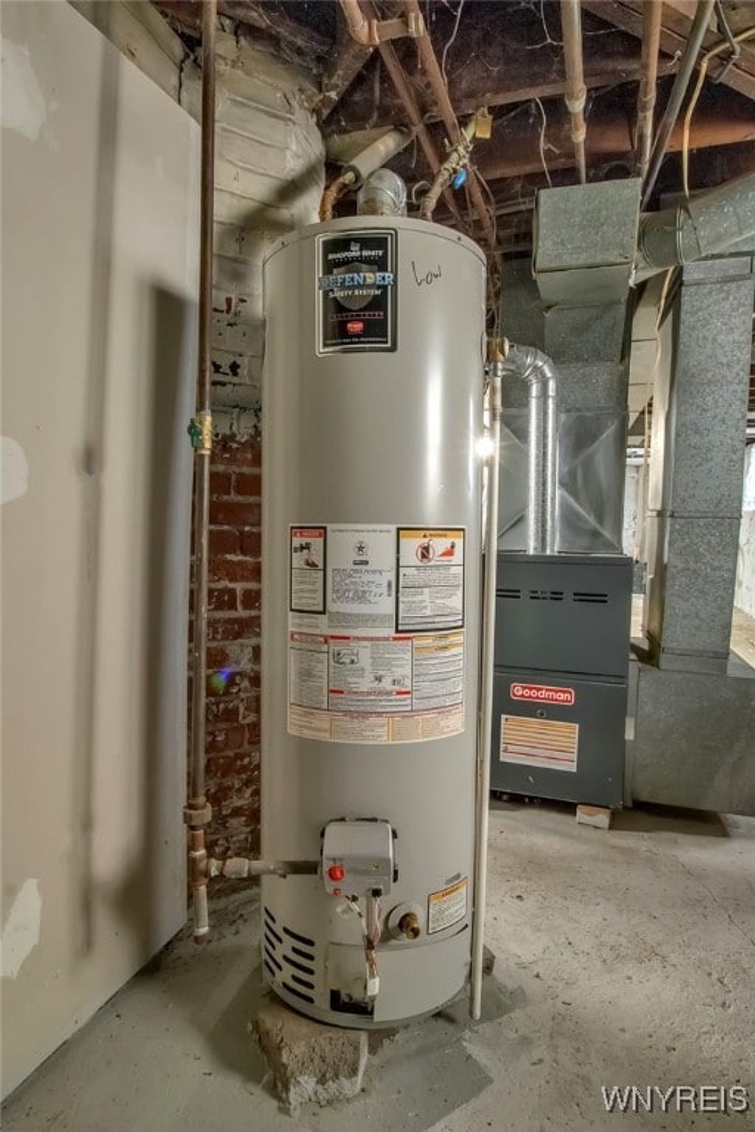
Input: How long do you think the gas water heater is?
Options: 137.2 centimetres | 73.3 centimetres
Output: 137.2 centimetres
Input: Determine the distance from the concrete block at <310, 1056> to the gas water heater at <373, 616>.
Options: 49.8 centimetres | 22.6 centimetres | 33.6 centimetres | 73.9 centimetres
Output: 73.9 centimetres
